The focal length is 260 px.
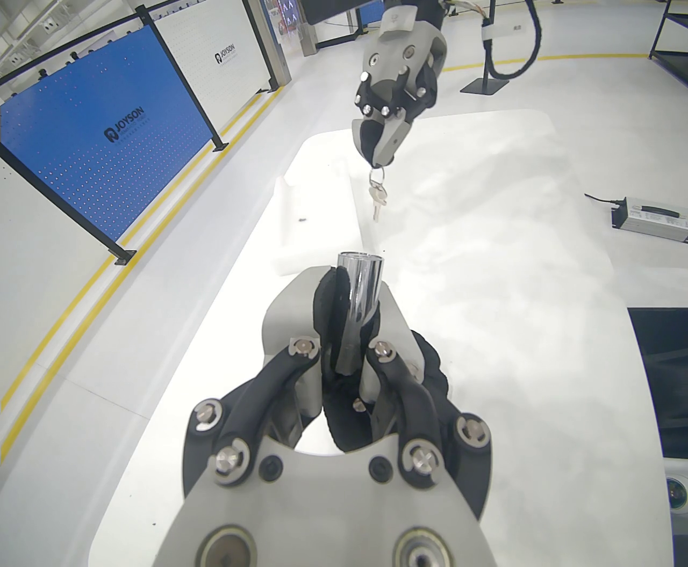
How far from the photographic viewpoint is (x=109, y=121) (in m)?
1.674

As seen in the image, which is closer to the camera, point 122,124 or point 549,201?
point 549,201

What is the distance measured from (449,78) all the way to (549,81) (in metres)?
0.804

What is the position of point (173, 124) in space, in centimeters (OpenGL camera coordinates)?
(-134.7, 141.5, -212.9)

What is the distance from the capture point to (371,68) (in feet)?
0.778

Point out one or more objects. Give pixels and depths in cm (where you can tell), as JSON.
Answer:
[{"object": "key ring", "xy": [378, 174]}, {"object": "chrome lock barrel", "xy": [362, 290], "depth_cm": 10.7}]

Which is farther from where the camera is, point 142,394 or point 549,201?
point 142,394

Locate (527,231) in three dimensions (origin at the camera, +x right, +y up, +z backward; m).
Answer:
(0.300, 0.086, -0.379)

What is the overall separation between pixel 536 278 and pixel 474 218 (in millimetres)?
139

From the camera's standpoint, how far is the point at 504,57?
2.228 m

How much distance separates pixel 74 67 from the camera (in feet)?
4.690

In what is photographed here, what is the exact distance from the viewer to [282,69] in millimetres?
3280

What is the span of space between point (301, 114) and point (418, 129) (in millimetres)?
2482

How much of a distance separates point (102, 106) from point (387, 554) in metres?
2.574

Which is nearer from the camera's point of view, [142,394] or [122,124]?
[142,394]

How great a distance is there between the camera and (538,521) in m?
0.205

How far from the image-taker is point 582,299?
0.302 m

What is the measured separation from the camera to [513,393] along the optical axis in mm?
269
